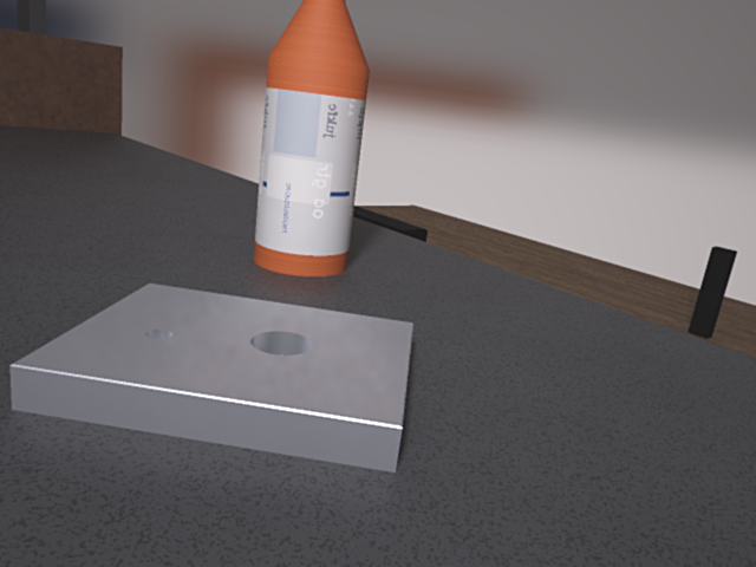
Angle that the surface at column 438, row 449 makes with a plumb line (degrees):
90
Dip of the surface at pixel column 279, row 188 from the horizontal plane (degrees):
90
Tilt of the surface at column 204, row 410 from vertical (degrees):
0
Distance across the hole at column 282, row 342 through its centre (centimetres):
2.6
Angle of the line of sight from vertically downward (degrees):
74
